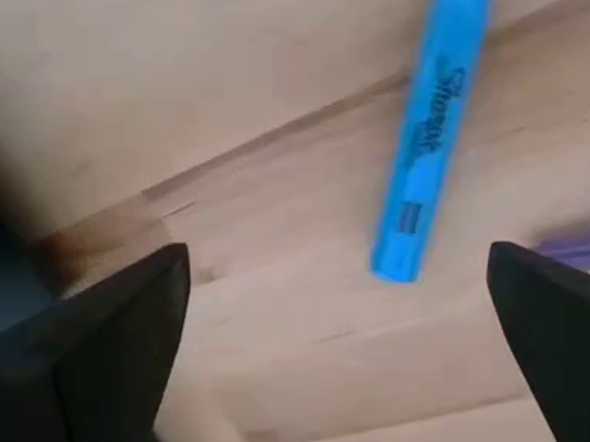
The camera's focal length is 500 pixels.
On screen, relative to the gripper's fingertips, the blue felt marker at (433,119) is higher.
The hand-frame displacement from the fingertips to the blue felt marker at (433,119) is 29 millimeters to the right, 23 millimeters up and 47 millimeters forward.
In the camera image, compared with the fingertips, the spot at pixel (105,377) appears lower.
